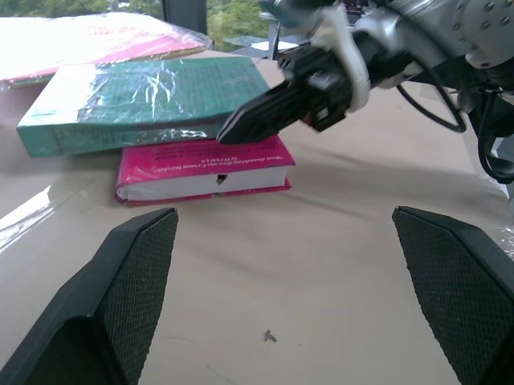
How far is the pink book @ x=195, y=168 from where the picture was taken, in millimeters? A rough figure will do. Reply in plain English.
Looks like 276 millimeters.
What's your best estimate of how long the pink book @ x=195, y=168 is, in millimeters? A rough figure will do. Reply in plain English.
Around 154 millimeters long.
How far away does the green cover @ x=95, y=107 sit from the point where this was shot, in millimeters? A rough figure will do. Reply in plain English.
Depth: 304 millimeters.
